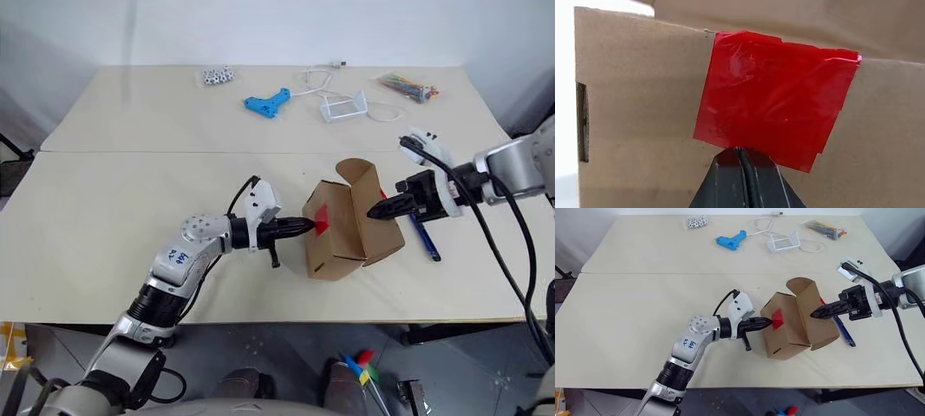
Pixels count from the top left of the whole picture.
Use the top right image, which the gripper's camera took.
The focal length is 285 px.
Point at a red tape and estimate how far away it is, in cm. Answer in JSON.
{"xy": [775, 99], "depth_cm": 8.8}
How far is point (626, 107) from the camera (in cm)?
10.3
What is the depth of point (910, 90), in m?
0.083
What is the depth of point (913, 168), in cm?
8.8
